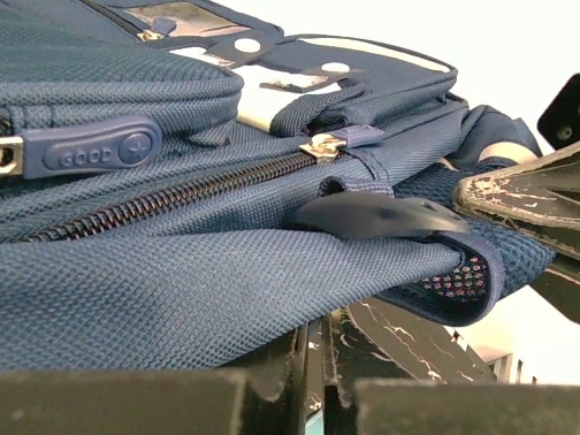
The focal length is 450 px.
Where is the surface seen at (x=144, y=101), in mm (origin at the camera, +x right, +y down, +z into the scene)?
(-34, -27, 109)

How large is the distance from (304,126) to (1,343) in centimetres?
10.3

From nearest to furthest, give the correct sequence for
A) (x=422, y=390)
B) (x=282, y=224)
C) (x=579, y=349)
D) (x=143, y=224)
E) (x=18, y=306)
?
(x=422, y=390) < (x=18, y=306) < (x=143, y=224) < (x=282, y=224) < (x=579, y=349)

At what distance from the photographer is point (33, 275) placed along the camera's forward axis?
0.243 feet

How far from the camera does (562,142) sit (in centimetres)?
24.9

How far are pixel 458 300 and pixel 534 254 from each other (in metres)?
0.029

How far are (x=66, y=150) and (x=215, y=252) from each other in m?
0.038

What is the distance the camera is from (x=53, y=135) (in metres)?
0.092

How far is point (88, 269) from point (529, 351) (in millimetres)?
614

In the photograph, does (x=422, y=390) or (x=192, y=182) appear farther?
(x=192, y=182)

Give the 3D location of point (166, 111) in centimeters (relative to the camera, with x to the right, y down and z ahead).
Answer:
(-3.0, -2.6, 11.2)

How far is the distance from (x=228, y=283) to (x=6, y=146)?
49 millimetres

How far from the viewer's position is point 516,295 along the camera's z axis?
0.530m

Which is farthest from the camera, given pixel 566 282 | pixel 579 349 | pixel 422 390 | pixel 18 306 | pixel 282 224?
pixel 579 349

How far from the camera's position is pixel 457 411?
0.031 m

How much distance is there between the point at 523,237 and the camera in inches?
5.49

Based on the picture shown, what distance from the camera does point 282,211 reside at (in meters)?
0.120

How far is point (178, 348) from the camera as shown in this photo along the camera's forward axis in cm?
8.1

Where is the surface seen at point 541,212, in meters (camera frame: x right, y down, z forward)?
(0.085, -0.002, 0.146)

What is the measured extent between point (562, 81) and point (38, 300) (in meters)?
0.484

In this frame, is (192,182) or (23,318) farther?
(192,182)

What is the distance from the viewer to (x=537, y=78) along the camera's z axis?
43.1 centimetres
